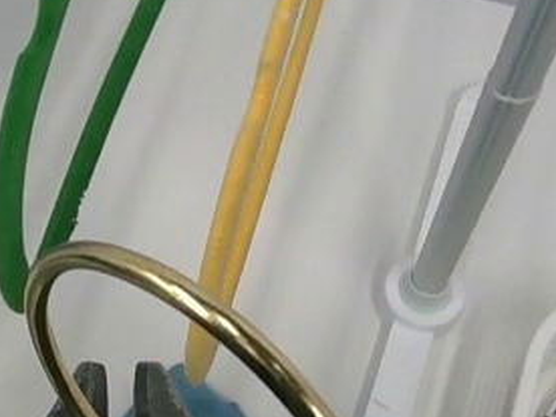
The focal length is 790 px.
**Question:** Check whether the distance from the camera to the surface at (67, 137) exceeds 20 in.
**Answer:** Yes.

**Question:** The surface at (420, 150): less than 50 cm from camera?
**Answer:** No.

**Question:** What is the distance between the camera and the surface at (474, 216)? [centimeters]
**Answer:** The camera sees the surface at (474, 216) at a depth of 46.5 cm.

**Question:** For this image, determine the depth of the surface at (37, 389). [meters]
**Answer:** The distance between the lens and the surface at (37, 389) is 0.541 m.

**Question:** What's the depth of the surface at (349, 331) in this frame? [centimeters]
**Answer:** The distance between the lens and the surface at (349, 331) is 58.4 cm.

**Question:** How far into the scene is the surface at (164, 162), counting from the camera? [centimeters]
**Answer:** The range from the camera to the surface at (164, 162) is 63.9 cm.

